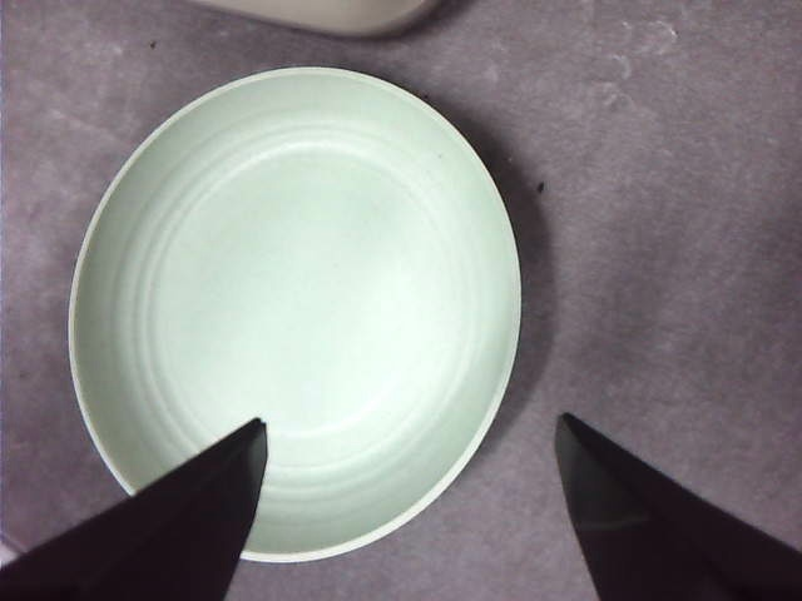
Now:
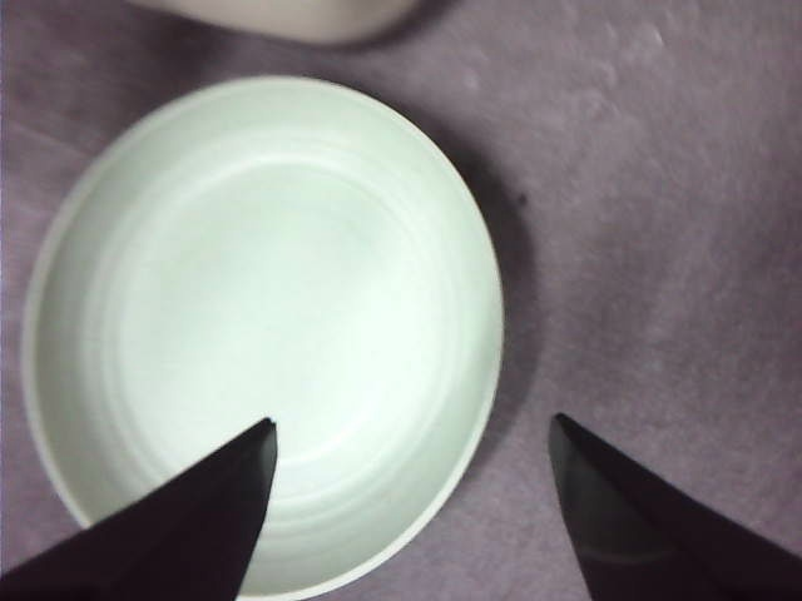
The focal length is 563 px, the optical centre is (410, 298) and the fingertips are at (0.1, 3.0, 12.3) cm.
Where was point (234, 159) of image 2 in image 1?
[265, 146]
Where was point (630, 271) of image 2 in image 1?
[643, 256]
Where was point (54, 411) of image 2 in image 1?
[97, 380]
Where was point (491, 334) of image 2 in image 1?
[509, 315]
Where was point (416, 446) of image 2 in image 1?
[436, 419]
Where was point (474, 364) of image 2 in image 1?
[492, 345]
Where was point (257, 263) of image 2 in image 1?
[286, 245]
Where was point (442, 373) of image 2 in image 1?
[462, 352]
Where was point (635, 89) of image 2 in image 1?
[649, 82]
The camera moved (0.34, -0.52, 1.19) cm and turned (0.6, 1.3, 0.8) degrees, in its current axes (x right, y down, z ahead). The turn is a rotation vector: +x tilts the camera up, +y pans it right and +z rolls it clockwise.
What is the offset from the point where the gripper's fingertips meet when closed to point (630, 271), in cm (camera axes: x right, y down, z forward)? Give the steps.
In image 1: (643, 256)
Lens distortion: small
Corrected for the turn = (643, 256) rotated by (-0.6, -1.3, -0.8) degrees = (627, 259)
Parallax in y = 259 - 271 = -12 px
Pixels from centre = 259 - 298 = -39 px
Depth = (focal length * move down - pixels from centre * move ahead) / parallax = (563 * (-0.52) - (-39) * 1.19) / (-12) = (-292.76 - (-46.41)) / (-12) = -246.35 / (-12) = 20.5 cm
Right of the camera = (x - centre x) * depth / focal length = (630 - 410) * 20.5 / 563 = 8.0 cm
Down from the camera = (y - centre y) * depth / focal length = (271 - 298) * 20.5 / 563 = -1.0 cm
Offset = (right, down, depth) - fingertips = (8.0, -1.0, 20.5) - (0.1, 3.0, 12.3) = (7.9, -4.0, 8.2) cm
Between the fingers? no
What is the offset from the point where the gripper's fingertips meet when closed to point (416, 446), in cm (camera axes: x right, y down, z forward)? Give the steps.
In image 1: (436, 419)
Lens distortion: small
Corrected for the turn = (436, 419) rotated by (-0.6, -1.3, -0.8) degrees = (425, 425)
Parallax in y = 425 - 446 = -21 px
Pixels from centre = 425 - 298 = 127 px
Depth = (focal length * move down - pixels from centre * move ahead) / parallax = (563 * (-0.52) - 127 * 1.19) / (-21) = (-292.76 - 151.13) / (-21) = -443.89 / (-21) = 21.1 cm
Right of the camera = (x - centre x) * depth / focal length = (416 - 410) * 21.1 / 563 = 0.2 cm
Down from the camera = (y - centre y) * depth / focal length = (446 - 298) * 21.1 / 563 = 5.5 cm
Offset = (right, down, depth) - fingertips = (0.2, 5.5, 21.1) - (0.1, 3.0, 12.3) = (0.1, 2.5, 8.8) cm
Between the fingers? no
